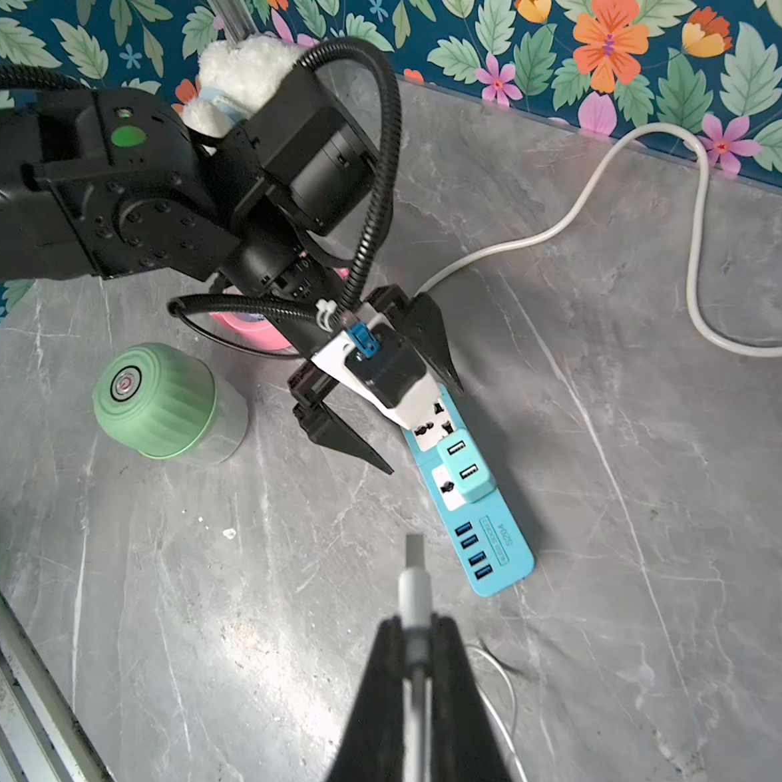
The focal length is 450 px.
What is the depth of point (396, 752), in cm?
6.3
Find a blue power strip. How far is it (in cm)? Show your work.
Location: (488, 542)
Edges: (441, 517), (498, 488)
Apparent size = √((498 − 441)² + (517 − 488)²) = 64 px
Physical size ≈ 4.8 cm
Distance = focal length × physical size / apparent size = 450 × 4.8 / 64 = 33.8 cm
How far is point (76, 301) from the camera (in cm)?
59.9
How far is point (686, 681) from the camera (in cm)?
30.0
